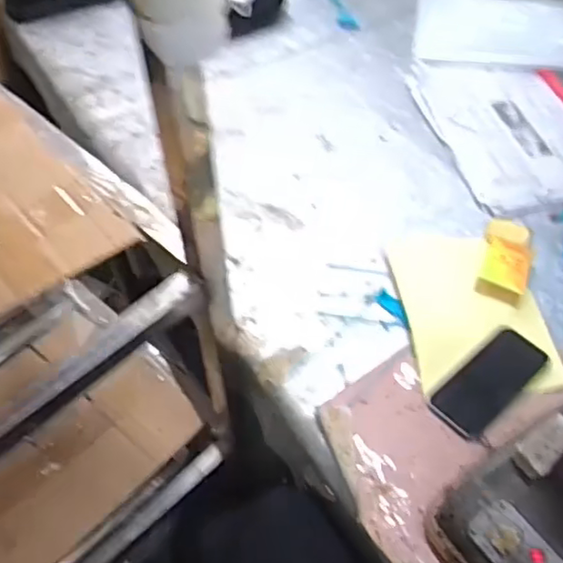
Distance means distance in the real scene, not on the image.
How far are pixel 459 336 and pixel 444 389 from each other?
6.9 cm

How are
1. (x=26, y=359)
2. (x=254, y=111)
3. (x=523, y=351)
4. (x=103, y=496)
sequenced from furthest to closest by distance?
1. (x=254, y=111)
2. (x=103, y=496)
3. (x=523, y=351)
4. (x=26, y=359)

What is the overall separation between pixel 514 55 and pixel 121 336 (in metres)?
0.827

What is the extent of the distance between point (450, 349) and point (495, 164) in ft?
1.165

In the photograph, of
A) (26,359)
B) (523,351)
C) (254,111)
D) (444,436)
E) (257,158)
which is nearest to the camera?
(26,359)

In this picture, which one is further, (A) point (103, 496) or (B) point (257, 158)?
(B) point (257, 158)

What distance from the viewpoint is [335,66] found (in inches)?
42.13

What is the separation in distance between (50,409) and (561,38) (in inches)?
39.16

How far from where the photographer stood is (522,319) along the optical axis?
0.741 m

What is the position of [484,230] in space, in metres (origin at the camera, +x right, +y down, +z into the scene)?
(0.272, -0.063, 0.854)

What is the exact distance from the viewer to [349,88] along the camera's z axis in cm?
103.7

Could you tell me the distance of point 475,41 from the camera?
3.665 ft

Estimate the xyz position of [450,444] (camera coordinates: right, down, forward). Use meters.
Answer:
(0.179, 0.173, 0.643)

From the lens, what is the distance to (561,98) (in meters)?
1.005

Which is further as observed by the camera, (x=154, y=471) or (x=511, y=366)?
(x=154, y=471)

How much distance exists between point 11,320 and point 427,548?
44.1 cm

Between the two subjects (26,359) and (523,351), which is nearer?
(26,359)

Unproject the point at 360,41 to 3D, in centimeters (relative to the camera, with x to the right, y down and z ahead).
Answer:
(13.3, -38.1, 110.2)

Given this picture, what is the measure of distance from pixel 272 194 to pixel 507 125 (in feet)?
1.240

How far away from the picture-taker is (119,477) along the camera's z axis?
0.857m

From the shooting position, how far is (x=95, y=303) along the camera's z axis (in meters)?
0.598

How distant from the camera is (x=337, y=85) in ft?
3.444

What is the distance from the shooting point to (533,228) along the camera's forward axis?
857 mm
